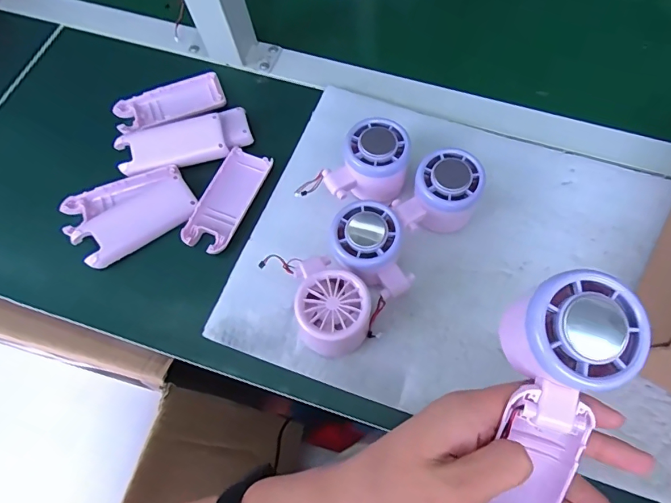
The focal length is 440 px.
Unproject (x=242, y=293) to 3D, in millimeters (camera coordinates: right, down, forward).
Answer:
(-77, 35, 380)

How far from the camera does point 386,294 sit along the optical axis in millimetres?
336

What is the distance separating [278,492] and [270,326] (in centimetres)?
14.2

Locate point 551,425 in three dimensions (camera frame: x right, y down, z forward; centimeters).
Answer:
(10.6, 8.5, 20.4)

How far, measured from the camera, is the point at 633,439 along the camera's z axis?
31.3 cm

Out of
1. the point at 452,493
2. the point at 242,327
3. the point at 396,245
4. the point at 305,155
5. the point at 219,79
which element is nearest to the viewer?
the point at 452,493

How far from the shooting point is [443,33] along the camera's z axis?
84.1 centimetres

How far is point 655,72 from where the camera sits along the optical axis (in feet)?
3.047

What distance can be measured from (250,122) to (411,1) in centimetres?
54.0

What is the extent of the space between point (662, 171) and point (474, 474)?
1.187ft

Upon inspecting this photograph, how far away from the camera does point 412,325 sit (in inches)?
13.89

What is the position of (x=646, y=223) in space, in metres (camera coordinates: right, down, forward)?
(0.280, -0.025, 0.370)

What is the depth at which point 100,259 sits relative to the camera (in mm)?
397

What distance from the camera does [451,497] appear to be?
0.197 m

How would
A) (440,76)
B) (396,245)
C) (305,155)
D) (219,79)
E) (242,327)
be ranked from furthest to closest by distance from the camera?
(440,76) > (219,79) > (305,155) > (242,327) > (396,245)

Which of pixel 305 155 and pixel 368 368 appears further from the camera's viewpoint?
pixel 305 155

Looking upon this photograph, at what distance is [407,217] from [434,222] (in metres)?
0.028

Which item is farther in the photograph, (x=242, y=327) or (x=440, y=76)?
(x=440, y=76)

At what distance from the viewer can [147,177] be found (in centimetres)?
42.5

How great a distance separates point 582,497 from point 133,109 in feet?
1.609

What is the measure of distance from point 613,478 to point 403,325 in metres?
0.190

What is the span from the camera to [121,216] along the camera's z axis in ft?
1.345

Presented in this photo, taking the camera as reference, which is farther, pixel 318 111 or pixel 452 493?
pixel 318 111
